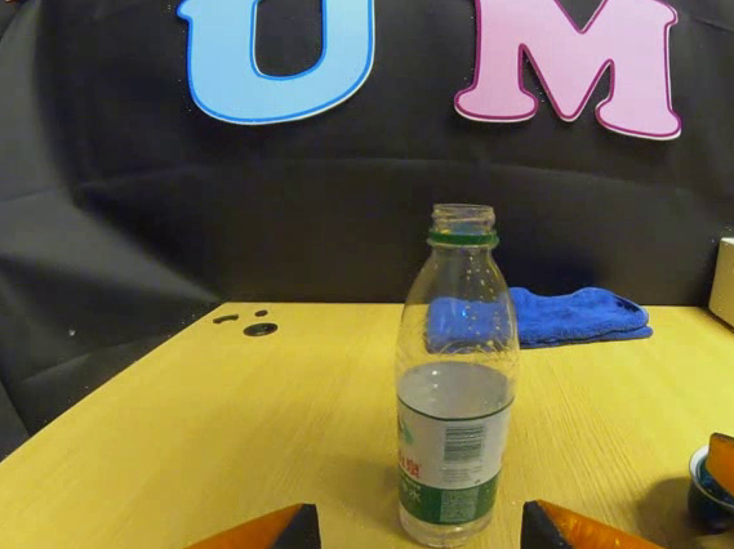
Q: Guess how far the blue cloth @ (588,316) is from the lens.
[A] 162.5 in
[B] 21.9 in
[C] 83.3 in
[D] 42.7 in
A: [B]
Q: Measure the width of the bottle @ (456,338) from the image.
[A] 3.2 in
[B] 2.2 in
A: [B]
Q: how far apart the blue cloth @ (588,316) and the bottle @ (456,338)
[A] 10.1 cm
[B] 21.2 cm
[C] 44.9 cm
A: [C]
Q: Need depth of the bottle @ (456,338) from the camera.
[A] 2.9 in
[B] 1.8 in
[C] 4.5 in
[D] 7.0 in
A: [D]
